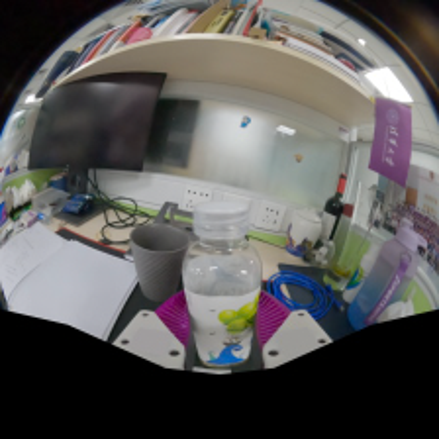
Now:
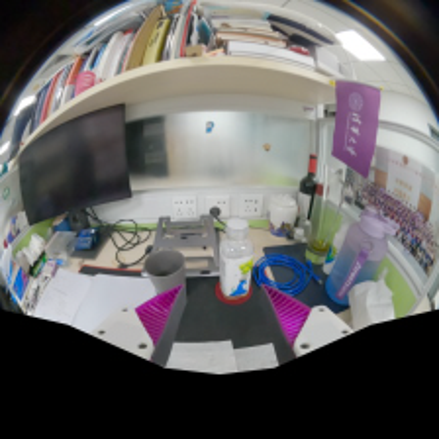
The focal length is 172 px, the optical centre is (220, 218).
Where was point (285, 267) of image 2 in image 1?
[303, 288]
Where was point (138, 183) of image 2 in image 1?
[152, 162]
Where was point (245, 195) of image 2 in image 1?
[267, 202]
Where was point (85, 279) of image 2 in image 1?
[58, 240]
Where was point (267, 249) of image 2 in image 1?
[283, 266]
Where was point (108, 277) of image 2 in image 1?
[84, 247]
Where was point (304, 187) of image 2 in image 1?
[330, 206]
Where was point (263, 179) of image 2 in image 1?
[288, 191]
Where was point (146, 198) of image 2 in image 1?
[156, 179]
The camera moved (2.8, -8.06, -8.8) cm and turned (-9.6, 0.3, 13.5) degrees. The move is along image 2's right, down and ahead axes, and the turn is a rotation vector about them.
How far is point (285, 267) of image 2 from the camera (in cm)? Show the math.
Match in image 1: (303, 288)
Lens distortion: too large to triangulate
Estimated depth ≈ 43.8 cm
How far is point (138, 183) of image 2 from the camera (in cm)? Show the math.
Match in image 1: (152, 162)
Lens distortion: too large to triangulate
Estimated depth ≈ 55.9 cm
